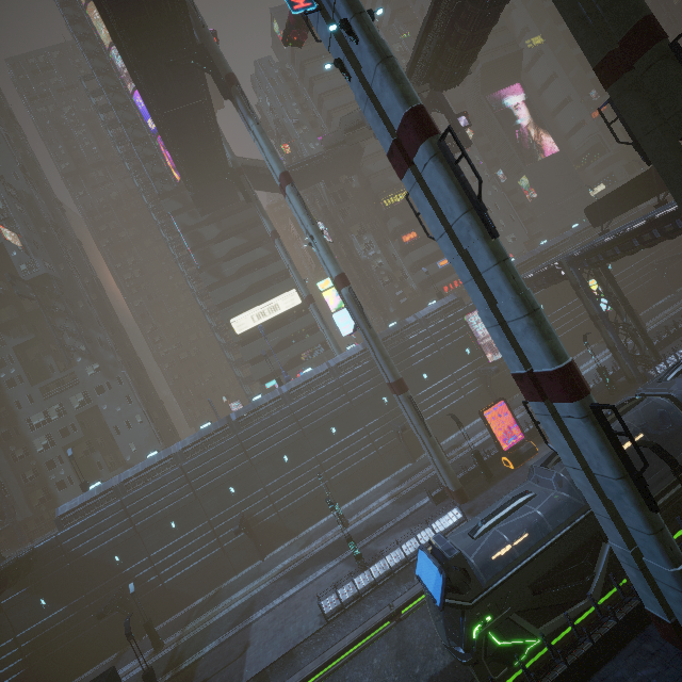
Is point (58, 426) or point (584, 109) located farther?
point (584, 109)

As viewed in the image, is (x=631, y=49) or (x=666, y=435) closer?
(x=631, y=49)

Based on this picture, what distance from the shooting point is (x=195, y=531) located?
33.2 metres

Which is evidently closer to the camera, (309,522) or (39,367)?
(309,522)

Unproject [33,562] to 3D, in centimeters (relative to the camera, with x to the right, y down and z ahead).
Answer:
(-2726, 1961, 3023)

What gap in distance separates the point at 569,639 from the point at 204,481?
30451 mm

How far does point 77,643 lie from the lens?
3047 cm

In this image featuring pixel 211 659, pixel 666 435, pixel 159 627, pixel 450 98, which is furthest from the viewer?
pixel 450 98

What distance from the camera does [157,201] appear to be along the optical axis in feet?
181

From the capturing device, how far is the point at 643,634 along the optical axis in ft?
39.2

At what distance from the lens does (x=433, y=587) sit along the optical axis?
43.9ft

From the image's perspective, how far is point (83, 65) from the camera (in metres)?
77.7

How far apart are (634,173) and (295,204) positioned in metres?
84.9

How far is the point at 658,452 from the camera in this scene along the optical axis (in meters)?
11.8

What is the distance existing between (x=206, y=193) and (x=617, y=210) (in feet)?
147

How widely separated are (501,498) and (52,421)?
53772 mm

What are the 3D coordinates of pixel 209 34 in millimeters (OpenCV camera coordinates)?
(-10330, -24047, 26766)

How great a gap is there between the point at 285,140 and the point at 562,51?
2598 inches

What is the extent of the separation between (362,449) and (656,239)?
29.7 meters

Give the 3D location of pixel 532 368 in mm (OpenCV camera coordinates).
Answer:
(6315, 897, 11258)

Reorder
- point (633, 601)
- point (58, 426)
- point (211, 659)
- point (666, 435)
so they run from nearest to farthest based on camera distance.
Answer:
point (633, 601), point (666, 435), point (211, 659), point (58, 426)

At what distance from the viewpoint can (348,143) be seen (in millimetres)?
39500

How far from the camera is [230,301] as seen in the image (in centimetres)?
4953
